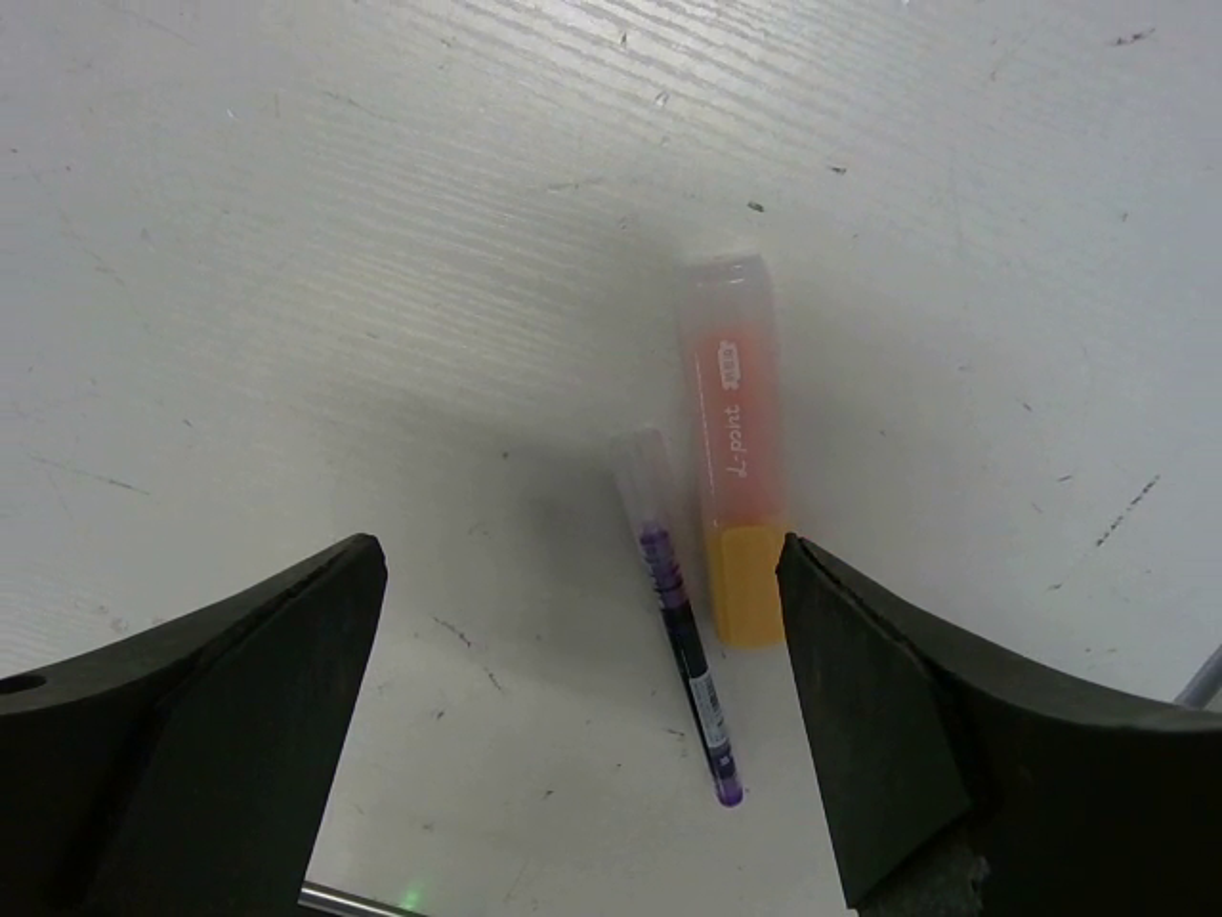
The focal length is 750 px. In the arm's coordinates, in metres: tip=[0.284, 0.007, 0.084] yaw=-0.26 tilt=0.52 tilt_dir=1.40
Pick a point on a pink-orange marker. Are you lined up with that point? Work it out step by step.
Pink-orange marker: pixel (736, 480)
Going straight down, the gripper lands at: (603, 434)
Gap right in the image ≈ 0.038 m
Gap up in the image ≈ -0.008 m
Image right, in the arm's axes = (cos(yaw), sin(yaw)) = (cos(-0.26), sin(-0.26)) = (0.966, -0.257)
Image up, in the arm's axes = (-sin(yaw), cos(yaw)) = (0.257, 0.966)
Move = gap right × image right + gap up × image up = 0.038 × (0.966, -0.257) + (-0.008) × (0.257, 0.966) = (0.035, -0.017) m
New position = tip + move = (0.284, 0.007) + (0.035, -0.017) = (0.319, -0.010) m
Distance to move = √(0.035² + (-0.017)²) = 0.039 m
Lined up (within 0.02 m)? 0.039 ≥ 0.02, so no
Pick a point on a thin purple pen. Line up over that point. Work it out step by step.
Thin purple pen: pixel (686, 619)
Going straight down, the gripper lands at: (603, 434)
Gap right in the image ≈ 0.027 m
Gap up in the image ≈ -0.059 m
Image right, in the arm's axes = (cos(yaw), sin(yaw)) = (cos(-0.26), sin(-0.26)) = (0.966, -0.257)
Image up, in the arm's axes = (-sin(yaw), cos(yaw)) = (0.257, 0.966)
Move = gap right × image right + gap up × image up = 0.027 × (0.966, -0.257) + (-0.059) × (0.257, 0.966) = (0.011, -0.064) m
New position = tip + move = (0.284, 0.007) + (0.011, -0.064) = (0.295, -0.057) m
Distance to move = √(0.011² + (-0.064)²) = 0.065 m
Lined up before the move (within 0.02 m)? 0.065 ≥ 0.02, so no
